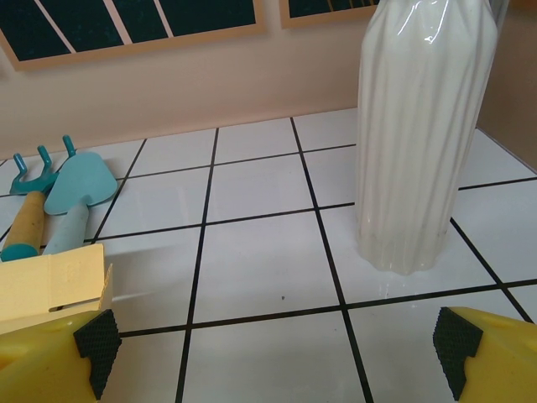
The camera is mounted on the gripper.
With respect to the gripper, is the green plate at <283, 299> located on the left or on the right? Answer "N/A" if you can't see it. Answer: N/A
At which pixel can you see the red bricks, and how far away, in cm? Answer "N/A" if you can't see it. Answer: N/A
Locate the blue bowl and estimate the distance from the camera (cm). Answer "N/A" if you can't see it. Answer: N/A
